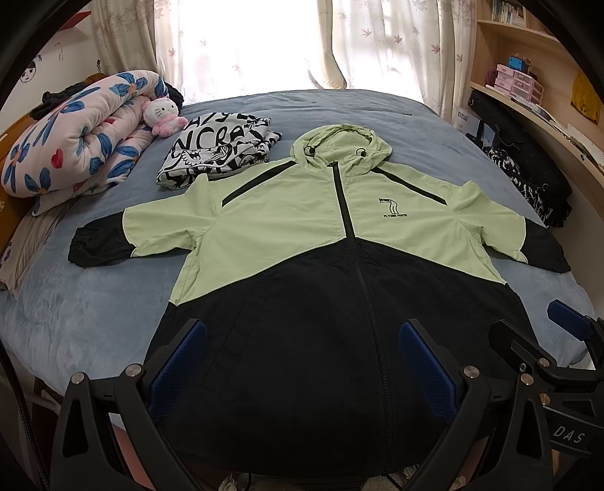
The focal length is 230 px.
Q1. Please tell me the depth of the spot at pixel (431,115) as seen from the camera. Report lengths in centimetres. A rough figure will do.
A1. It's about 85 centimetres away.

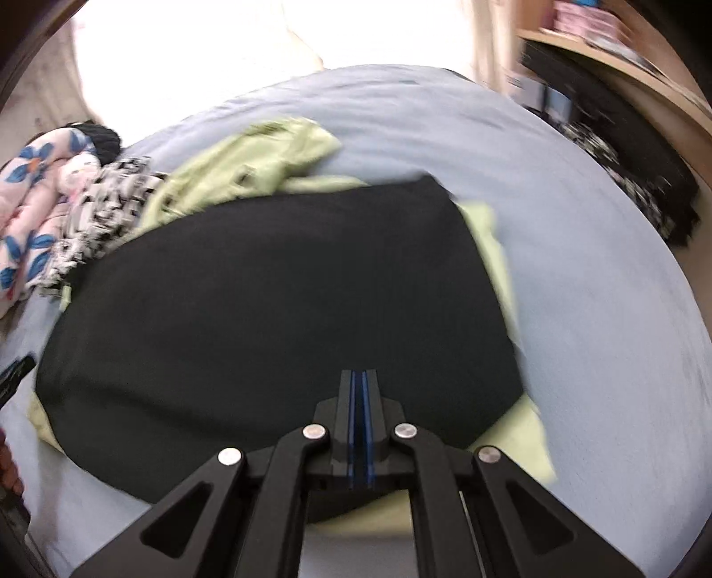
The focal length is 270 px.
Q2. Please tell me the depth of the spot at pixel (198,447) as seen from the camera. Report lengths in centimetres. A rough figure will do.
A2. It's about 14 centimetres away.

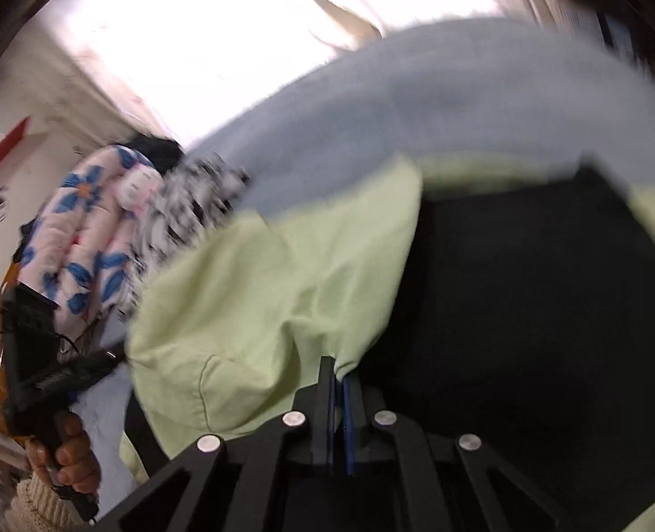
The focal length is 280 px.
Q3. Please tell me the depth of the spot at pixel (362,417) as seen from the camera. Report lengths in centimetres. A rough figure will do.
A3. It's about 8 centimetres away.

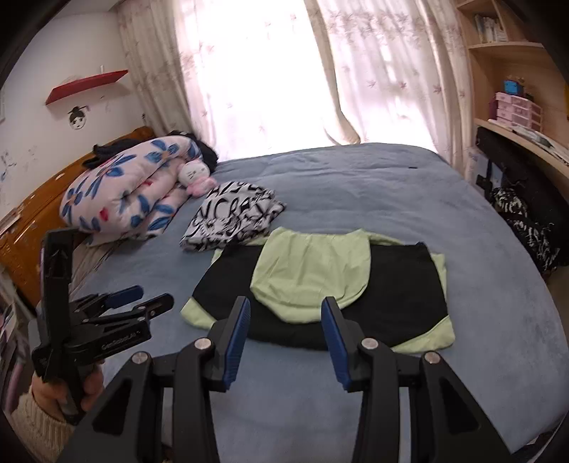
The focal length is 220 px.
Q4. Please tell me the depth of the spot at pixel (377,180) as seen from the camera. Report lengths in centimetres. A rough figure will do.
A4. It's about 79 centimetres away.

